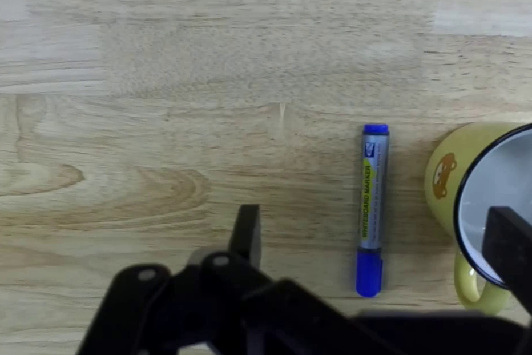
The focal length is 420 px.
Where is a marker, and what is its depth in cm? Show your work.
Pixel: (369, 263)
Edges: (368, 297), (376, 123)
Span in the image = √((376 - 368)² + (297 - 123)²) = 174 px
True span ≈ 12.8 cm
Depth = focal length · true span / span in the image = 420 · 12.8 / 174 = 30.9 cm
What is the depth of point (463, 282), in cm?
27.6
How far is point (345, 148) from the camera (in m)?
0.31
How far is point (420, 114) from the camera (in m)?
0.30
